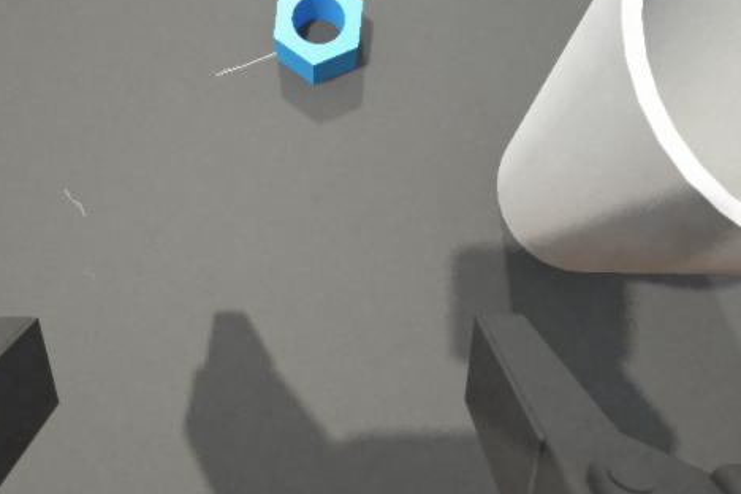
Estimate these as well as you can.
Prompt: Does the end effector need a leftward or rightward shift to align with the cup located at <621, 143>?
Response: Right

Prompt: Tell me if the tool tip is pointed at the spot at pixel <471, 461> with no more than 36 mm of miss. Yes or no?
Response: No

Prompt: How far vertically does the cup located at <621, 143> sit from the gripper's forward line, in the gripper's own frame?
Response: Up: 37 mm

